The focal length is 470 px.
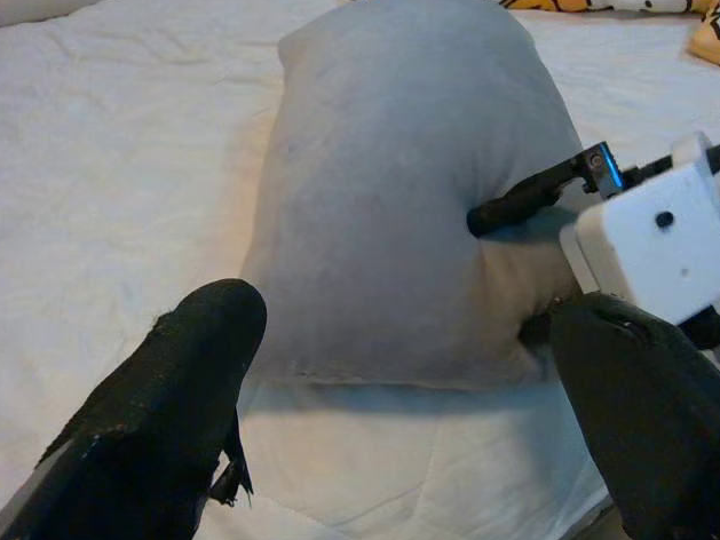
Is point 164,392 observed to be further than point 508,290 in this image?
No

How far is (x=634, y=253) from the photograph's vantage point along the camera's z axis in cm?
15.2

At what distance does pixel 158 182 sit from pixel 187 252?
12.0cm

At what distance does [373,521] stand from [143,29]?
841mm

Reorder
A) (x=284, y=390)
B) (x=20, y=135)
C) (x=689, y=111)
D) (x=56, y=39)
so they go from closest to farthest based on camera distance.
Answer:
(x=284, y=390) → (x=689, y=111) → (x=20, y=135) → (x=56, y=39)

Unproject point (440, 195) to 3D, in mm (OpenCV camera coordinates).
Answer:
(41, -39, 243)

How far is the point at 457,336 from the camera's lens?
23.0 centimetres

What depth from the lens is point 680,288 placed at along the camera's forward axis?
155 mm

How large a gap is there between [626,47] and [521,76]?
38.7cm

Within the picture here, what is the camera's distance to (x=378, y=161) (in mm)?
247

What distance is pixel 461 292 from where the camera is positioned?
0.230 meters

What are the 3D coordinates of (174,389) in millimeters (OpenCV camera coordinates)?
(-26, 17, 67)

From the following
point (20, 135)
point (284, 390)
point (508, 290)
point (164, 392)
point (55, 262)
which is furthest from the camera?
point (20, 135)

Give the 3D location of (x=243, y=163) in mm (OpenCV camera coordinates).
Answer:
(-122, -111, 491)

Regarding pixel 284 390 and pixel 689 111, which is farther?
pixel 689 111

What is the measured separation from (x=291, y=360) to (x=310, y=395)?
0.204 feet

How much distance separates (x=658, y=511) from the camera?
0.213 ft

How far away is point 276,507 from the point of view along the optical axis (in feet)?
0.873

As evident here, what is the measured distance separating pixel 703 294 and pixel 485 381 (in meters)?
0.117

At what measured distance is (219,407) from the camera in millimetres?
81

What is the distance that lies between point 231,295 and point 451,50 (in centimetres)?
27.1

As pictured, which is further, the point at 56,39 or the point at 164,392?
the point at 56,39

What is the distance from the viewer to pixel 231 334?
0.086 metres
